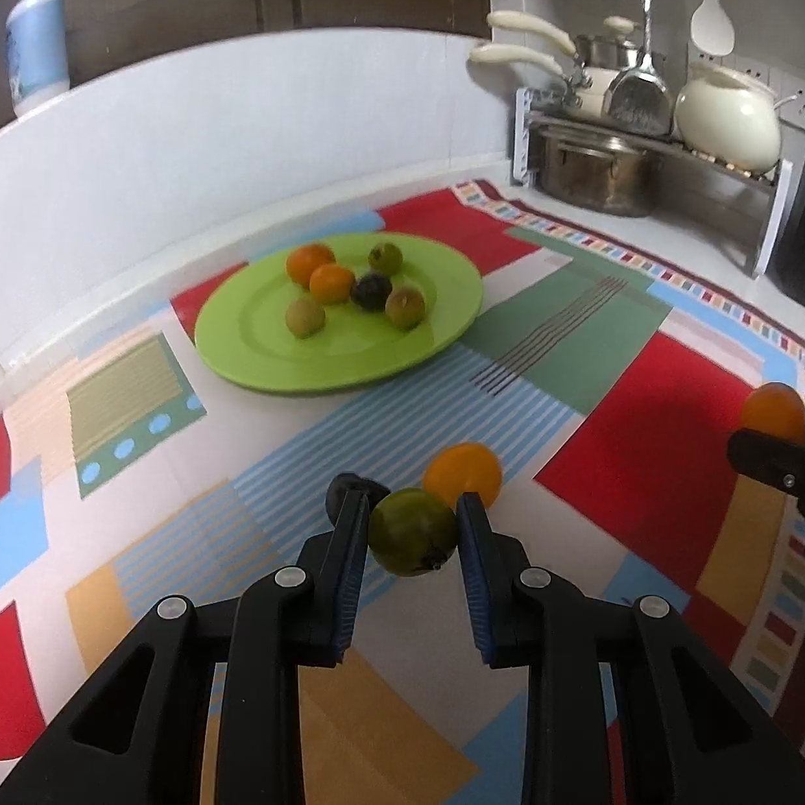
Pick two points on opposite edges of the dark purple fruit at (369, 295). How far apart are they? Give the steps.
Physical size ≈ 2.9 cm
Opposite edges: (363, 309), (379, 272)
Size in the image = √((379 − 363)² + (309 − 272)²) = 40 px
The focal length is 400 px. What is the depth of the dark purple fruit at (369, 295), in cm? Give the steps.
Depth = focal length × physical size / size in the image = 400 × 2.9 / 40 = 29.0 cm
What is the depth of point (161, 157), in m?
0.248
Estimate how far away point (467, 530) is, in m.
0.094
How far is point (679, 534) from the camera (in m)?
0.153
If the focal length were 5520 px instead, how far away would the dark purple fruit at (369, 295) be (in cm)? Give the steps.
Depth = focal length × physical size / size in the image = 5520 × 2.9 / 40 = 400.2 cm
